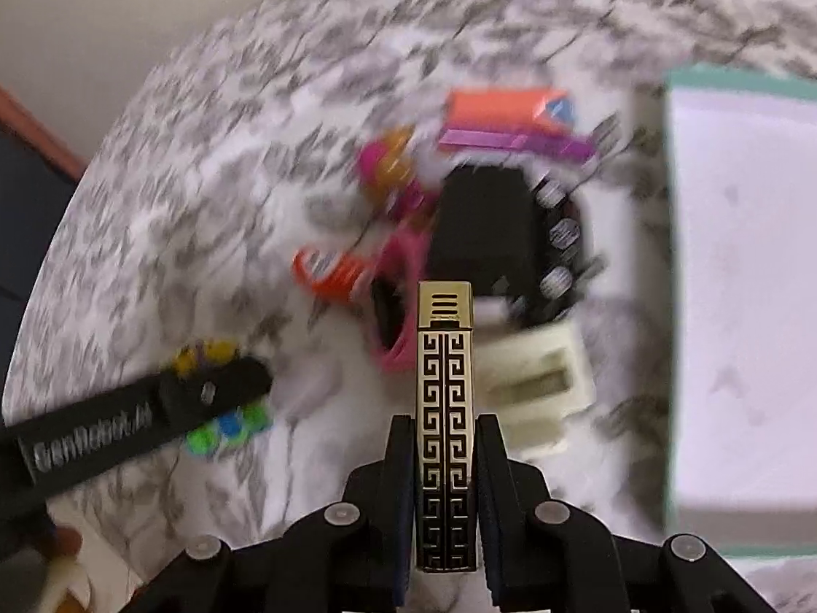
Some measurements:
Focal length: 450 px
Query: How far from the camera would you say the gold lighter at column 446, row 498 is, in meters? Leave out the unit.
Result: 0.104
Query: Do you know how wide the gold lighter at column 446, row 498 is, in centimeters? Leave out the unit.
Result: 1.5
